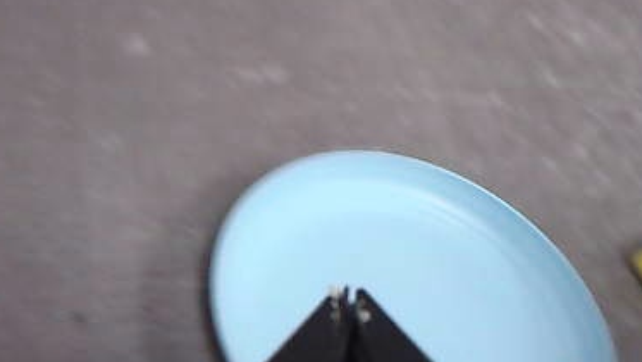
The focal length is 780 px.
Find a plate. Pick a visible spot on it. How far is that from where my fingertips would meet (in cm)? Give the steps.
Where the fingertips would meet: at (348, 316), depth ≈ 13.3 cm
Plate: at (479, 287), depth ≈ 42.1 cm
Forward = object depth - fingertip depth = 42.1 - 13.3 = 28.8 cm
Right of the fingertips ≈ 7.0 cm
Down from the fingertips ≈ 4.3 cm
Total distance = √(forward² + right² + down²) = √(28.8² + 7.0² + 4.3²) = 29.9 cm
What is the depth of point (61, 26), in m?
0.467
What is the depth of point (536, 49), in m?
0.653
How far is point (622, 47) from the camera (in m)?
0.712
